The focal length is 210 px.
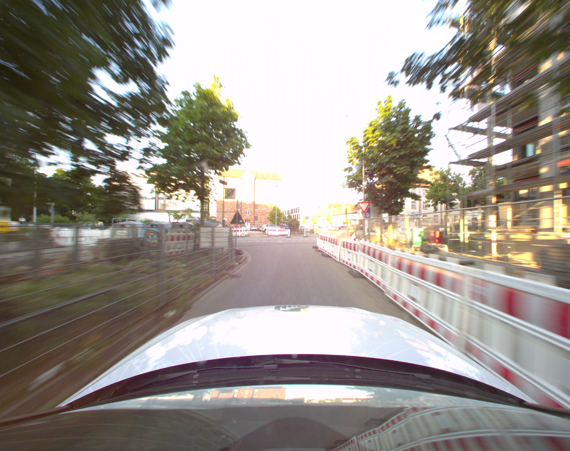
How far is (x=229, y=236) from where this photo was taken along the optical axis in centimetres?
877

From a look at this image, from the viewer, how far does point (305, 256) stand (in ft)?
37.4

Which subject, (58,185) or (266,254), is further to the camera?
(266,254)

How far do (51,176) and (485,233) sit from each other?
15.1 metres

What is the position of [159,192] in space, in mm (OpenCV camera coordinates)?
(-6081, -1479, 10001)

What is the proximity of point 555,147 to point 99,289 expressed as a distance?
1615cm

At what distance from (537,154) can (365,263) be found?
393 inches

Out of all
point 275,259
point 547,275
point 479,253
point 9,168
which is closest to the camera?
point 9,168

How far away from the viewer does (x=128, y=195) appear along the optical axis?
4940 millimetres

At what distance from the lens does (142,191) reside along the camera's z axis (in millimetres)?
4966

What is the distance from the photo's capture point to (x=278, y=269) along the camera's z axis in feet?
26.4

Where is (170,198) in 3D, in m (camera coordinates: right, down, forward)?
(-5.93, -1.29, 10.63)

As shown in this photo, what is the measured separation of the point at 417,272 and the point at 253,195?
7005 cm

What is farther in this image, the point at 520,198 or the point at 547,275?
the point at 520,198

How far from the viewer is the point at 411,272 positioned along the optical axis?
3.75m

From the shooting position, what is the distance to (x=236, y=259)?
993cm

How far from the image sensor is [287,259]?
33.8ft

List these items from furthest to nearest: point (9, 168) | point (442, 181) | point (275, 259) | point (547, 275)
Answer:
point (442, 181)
point (275, 259)
point (547, 275)
point (9, 168)

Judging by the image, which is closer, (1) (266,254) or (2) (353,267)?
(2) (353,267)

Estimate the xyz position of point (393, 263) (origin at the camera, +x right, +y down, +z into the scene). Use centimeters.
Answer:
(220, 82, 449)

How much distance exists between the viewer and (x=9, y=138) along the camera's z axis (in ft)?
5.82

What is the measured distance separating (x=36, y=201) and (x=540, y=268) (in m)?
8.99

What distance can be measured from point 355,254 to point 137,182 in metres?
6.63
